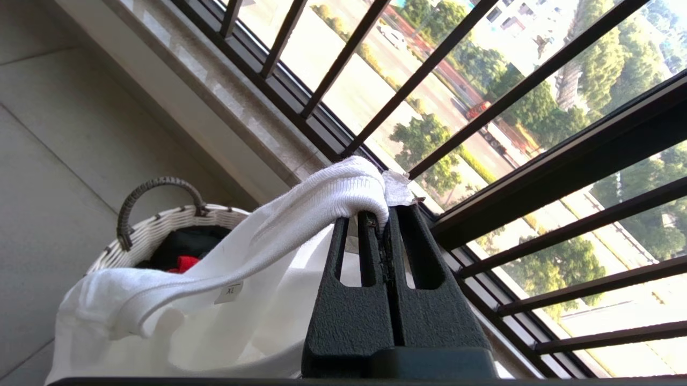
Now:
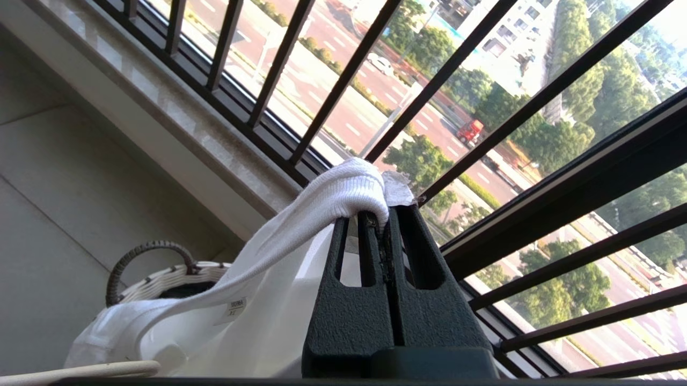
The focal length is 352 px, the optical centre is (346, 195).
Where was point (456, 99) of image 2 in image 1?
[469, 79]
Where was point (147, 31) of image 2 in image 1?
out of view
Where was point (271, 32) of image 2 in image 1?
out of view
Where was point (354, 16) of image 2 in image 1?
out of view
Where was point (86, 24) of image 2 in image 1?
out of view
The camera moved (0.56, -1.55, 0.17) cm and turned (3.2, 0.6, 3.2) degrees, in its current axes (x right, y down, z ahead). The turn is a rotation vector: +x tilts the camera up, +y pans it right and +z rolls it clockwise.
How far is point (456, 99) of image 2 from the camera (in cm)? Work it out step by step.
Match in image 1: (469, 79)
Lens distortion: small
With the camera's turn undone = (469, 79) rotated by (-3.2, -0.6, -3.2) degrees = (457, 94)
Disparity in y = 94 - 99 = -5 px, too small to triangulate
Depth by eye: about 58.9 cm
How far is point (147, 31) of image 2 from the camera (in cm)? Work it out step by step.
Match in image 1: out of view, so can't triangulate
Depth by eye: about 79.3 cm
